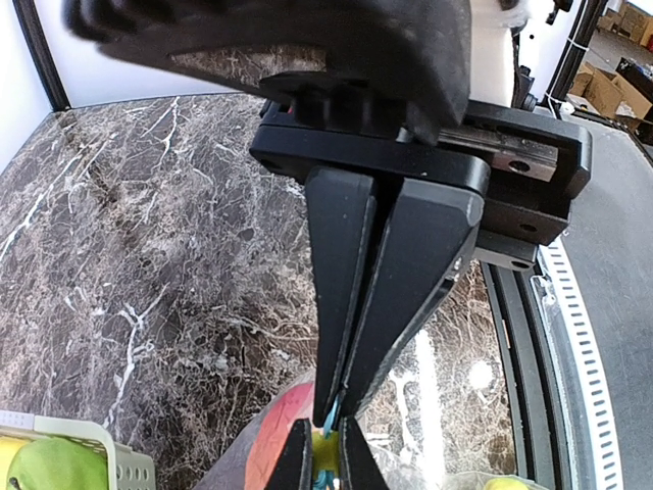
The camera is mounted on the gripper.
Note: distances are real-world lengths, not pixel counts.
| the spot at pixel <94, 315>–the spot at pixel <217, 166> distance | 0.225 metres |
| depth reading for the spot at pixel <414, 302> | 0.082 metres |
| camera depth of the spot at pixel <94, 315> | 0.286 metres |
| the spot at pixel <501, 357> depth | 0.277 metres |
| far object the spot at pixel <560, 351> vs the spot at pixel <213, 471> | The spot at pixel <560, 351> |
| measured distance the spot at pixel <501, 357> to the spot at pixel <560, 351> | 0.071 metres |
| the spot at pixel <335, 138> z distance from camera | 0.092 metres |
